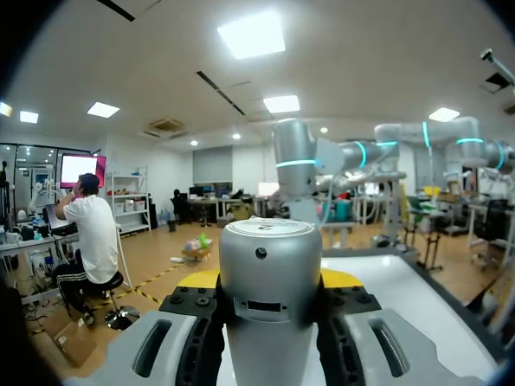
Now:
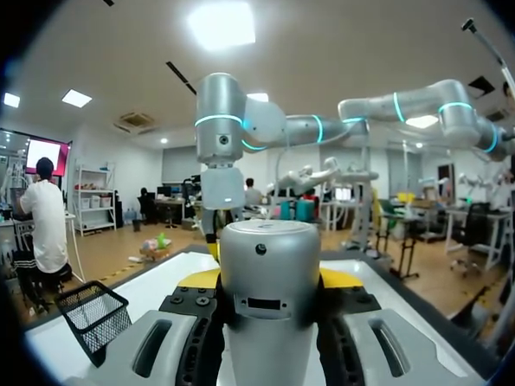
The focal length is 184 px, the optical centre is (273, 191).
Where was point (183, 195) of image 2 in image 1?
[215, 194]
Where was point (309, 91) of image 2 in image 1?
[337, 92]
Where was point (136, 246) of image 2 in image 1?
[175, 246]
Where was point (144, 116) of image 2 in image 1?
[174, 122]
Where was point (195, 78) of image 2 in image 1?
[226, 84]
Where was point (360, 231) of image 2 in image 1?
[390, 225]
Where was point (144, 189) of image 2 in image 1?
[176, 191]
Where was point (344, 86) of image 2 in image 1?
[369, 86]
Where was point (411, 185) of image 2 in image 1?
[436, 179]
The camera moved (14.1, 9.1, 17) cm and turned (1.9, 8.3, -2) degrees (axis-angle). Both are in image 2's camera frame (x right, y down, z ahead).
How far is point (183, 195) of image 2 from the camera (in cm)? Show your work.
Same point in image 1: (215, 194)
Lens distortion: too large to triangulate
Depth: about 491.4 cm
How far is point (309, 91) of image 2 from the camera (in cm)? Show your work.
Same point in image 1: (337, 92)
Lens distortion: too large to triangulate
Depth: about 267.0 cm
